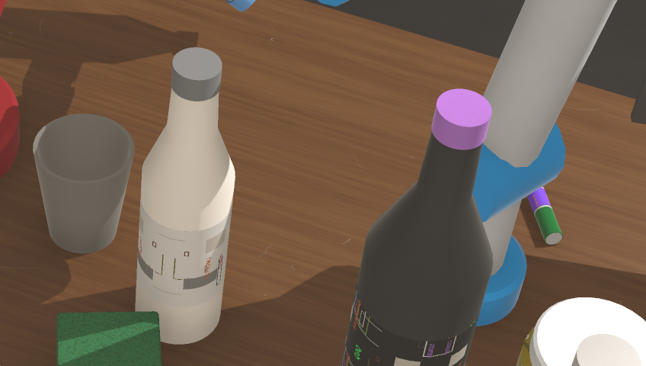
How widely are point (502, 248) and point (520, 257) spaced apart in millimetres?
38

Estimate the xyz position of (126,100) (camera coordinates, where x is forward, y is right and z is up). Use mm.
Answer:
(1264, -156, 66)

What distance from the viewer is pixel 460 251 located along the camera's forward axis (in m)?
0.90

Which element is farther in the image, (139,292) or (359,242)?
(359,242)

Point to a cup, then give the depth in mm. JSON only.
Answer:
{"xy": [83, 158], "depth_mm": 1149}

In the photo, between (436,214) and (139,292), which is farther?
(139,292)

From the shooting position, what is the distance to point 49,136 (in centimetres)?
112.0

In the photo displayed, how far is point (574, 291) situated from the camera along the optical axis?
117.5 centimetres

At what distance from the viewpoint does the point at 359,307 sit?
946 mm

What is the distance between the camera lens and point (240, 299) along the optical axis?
3.714ft

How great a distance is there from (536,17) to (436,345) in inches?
8.03

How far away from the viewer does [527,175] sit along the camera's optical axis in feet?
3.45

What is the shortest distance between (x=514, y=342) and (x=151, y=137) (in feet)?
1.07

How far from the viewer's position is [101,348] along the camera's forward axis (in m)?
1.04

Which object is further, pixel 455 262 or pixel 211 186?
pixel 211 186

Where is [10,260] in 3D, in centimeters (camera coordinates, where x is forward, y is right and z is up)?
(113.3, -22.3, -5.5)

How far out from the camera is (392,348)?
0.94 m

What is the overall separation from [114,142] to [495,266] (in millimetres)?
285
